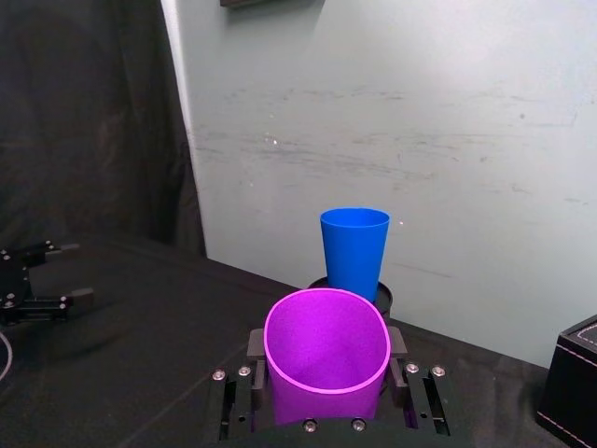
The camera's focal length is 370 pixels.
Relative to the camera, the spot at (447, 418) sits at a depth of 12 centimeters.
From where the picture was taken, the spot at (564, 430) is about 31 centimeters away.
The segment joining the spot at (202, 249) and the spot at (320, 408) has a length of 107 centimeters.
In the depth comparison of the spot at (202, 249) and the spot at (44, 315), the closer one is the spot at (44, 315).
